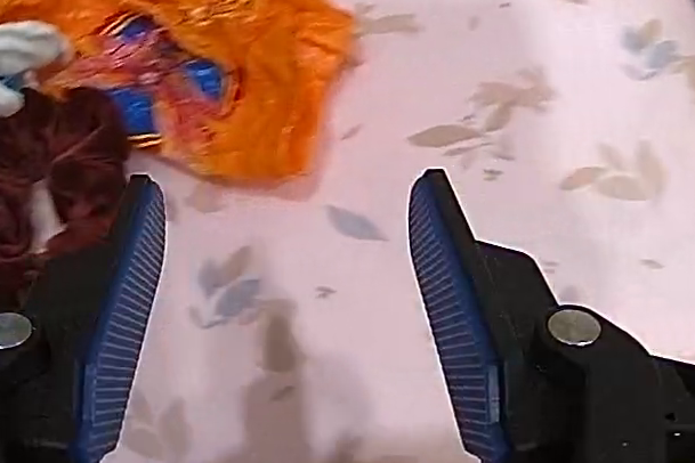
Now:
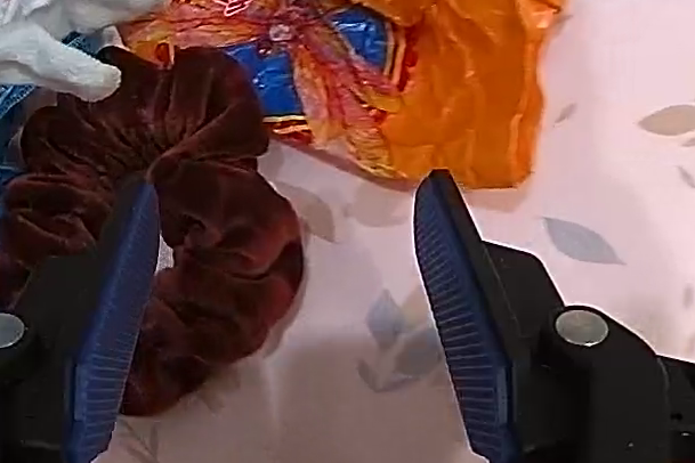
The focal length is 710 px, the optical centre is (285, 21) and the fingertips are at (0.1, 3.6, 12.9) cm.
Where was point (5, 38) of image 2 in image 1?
out of view
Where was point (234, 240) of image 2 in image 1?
[98, 213]
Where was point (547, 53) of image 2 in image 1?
[340, 87]
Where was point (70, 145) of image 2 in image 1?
out of view
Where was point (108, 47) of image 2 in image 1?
[27, 87]
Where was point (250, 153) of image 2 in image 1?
[115, 158]
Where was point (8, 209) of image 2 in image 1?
out of view
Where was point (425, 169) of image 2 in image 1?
[231, 168]
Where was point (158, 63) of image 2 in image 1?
[58, 97]
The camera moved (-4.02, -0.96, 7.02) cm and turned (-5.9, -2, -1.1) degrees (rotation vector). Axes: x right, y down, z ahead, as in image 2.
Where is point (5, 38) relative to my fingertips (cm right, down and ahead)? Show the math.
Same point in image 1: out of view, so can't triangulate
Estimated depth ≈ 13.9 cm
Right of the camera ≈ -5.8 cm
Down from the camera ≈ 0.4 cm
From the fingertips = (right, down, depth) - fingertips = (-5.8, 0.4, 13.9) - (0.1, 3.6, 12.9) = (-5.9, -3.2, 1.0) cm
Between the fingers? no
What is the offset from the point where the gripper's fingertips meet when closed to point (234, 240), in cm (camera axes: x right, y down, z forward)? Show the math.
Same point in image 1: (98, 213)
Lens distortion: too large to triangulate
Estimated depth ≈ 14.5 cm
Right of the camera ≈ -1.1 cm
Down from the camera ≈ 4.7 cm
From the fingertips = (right, down, depth) - fingertips = (-1.1, 4.7, 14.5) - (0.1, 3.6, 12.9) = (-1.2, 1.1, 1.6) cm
Between the fingers? maybe
